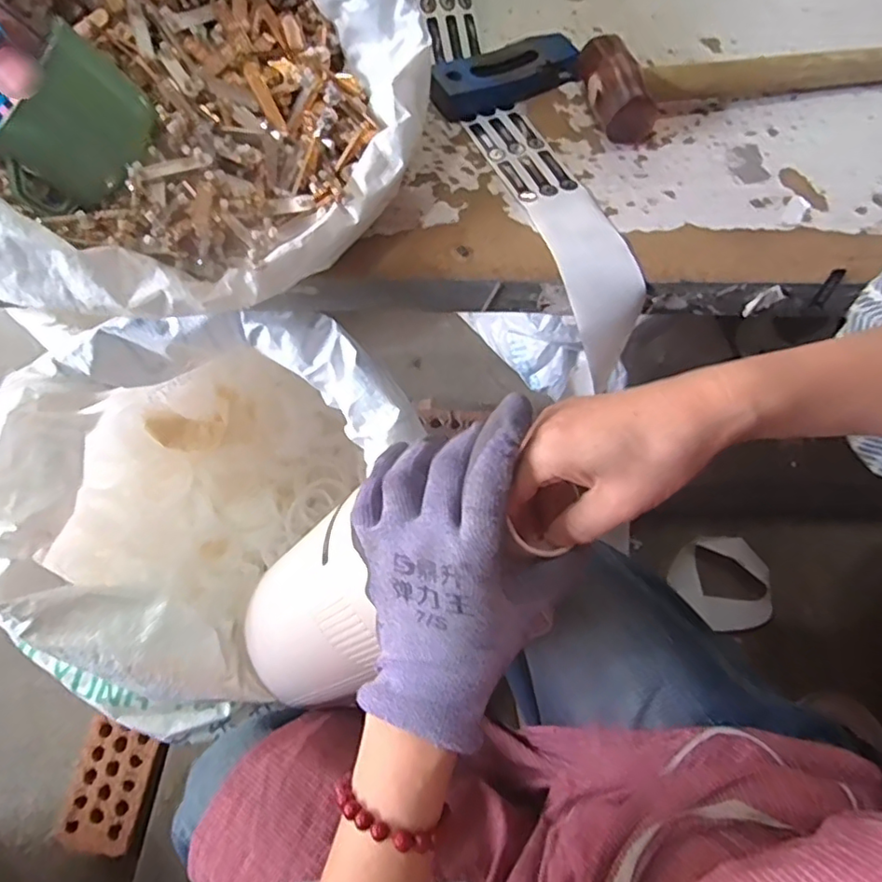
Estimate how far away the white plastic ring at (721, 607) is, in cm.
89.2
